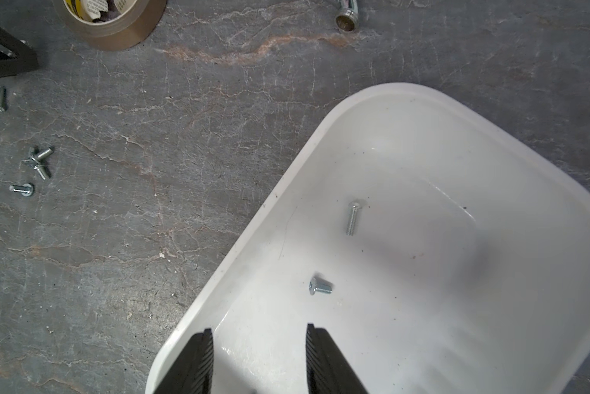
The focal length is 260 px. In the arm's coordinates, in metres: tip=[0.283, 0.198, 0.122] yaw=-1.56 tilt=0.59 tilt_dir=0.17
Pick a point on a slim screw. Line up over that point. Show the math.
Slim screw: at (317, 285)
Where the gripper would land: (276, 292)
Gap right in the picture: about 0.032 m
Gap up in the picture: about 0.006 m
Picture right, in the arm's axes = (cos(yaw), sin(yaw)) = (cos(-1.56), sin(-1.56)) = (0.011, -1.000)
Picture up, in the arm's axes = (-sin(yaw), cos(yaw)) = (1.000, 0.011)
Move = gap right * picture right + gap up * picture up = 0.032 * (0.011, -1.000) + 0.006 * (1.000, 0.011) = (0.006, -0.032) m
New position = tip + move = (0.283, 0.198) + (0.006, -0.032) = (0.289, 0.166) m
Length of the move = sqrt(0.006^2 + (-0.032)^2) = 0.033 m
Lined up to begin with (within 0.02 m)? 0.033 >= 0.02, so no
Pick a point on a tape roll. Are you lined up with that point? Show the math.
Tape roll: at (111, 35)
Where the gripper would land: (276, 292)
Gap right in the picture: about -0.139 m
Gap up in the picture: about 0.198 m
Picture right, in the arm's axes = (cos(yaw), sin(yaw)) = (cos(-1.56), sin(-1.56)) = (0.011, -1.000)
Picture up, in the arm's axes = (-sin(yaw), cos(yaw)) = (1.000, 0.011)
Move = gap right * picture right + gap up * picture up = -0.139 * (0.011, -1.000) + 0.198 * (1.000, 0.011) = (0.196, 0.141) m
New position = tip + move = (0.283, 0.198) + (0.196, 0.141) = (0.479, 0.339) m
Length of the move = sqrt(0.196^2 + 0.141^2) = 0.241 m
Lined up (within 0.02 m)? 0.241 >= 0.02, so no
